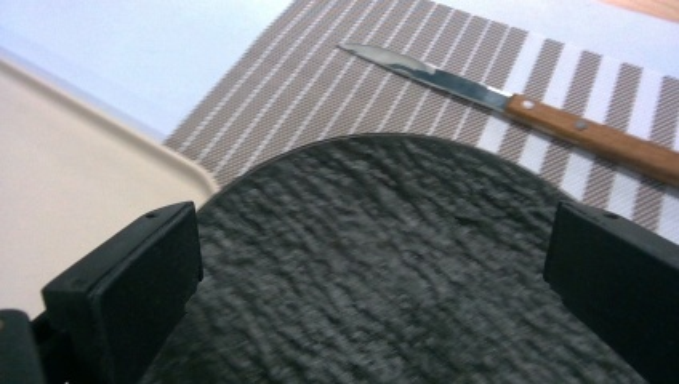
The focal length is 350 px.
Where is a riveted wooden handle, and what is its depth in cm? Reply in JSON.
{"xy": [647, 157], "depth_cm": 16.7}
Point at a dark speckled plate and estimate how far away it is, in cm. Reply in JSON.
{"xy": [375, 237], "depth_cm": 15.0}
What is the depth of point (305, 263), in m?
0.146
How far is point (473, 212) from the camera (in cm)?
15.1
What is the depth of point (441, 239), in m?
0.149
